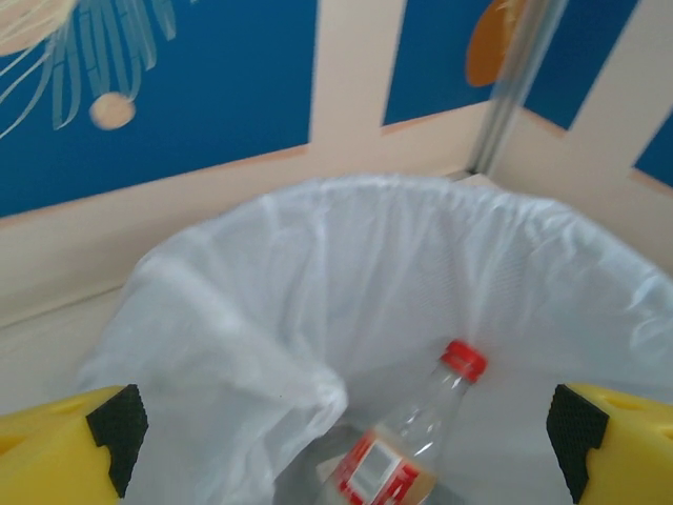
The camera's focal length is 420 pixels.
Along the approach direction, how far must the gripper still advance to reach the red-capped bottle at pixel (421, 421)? 13.4 centimeters
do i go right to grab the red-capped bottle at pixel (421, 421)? yes
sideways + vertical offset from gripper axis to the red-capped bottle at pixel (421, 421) right: 5.5 centimeters, then down: 15.4 centimeters
